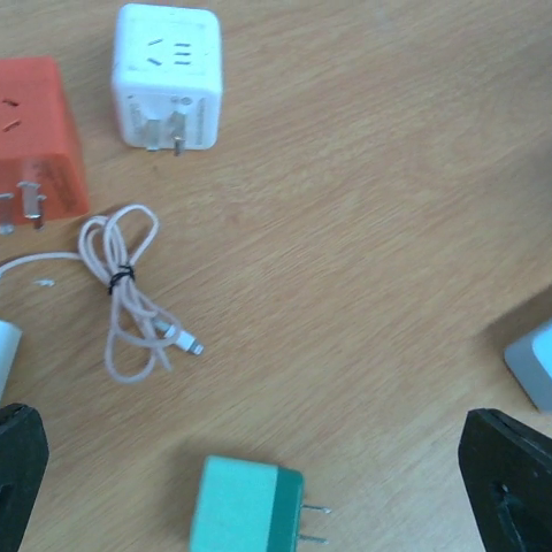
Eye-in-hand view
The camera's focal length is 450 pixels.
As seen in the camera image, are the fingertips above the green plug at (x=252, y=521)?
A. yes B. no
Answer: A. yes
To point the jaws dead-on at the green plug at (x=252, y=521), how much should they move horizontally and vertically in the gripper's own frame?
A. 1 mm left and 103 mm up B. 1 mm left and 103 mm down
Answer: B. 1 mm left and 103 mm down
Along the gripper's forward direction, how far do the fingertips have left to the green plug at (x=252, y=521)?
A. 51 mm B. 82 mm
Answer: A. 51 mm
